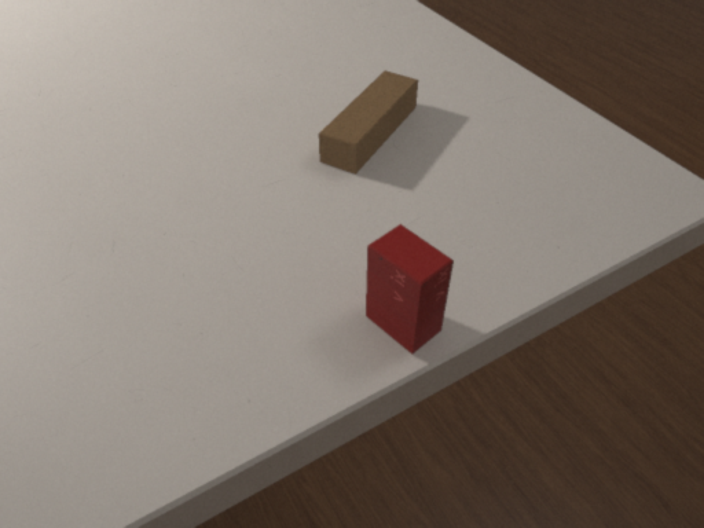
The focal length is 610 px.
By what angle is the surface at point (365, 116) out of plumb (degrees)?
90 deg
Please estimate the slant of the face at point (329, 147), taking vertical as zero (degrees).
0 deg
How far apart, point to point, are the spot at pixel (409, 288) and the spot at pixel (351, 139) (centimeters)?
14.6 centimetres
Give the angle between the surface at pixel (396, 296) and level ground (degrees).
90 deg
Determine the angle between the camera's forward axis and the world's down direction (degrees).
44 deg
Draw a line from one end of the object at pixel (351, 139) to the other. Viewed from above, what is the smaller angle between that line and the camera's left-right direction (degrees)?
61 deg
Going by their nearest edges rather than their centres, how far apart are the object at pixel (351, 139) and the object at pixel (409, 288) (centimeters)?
10.5 centimetres
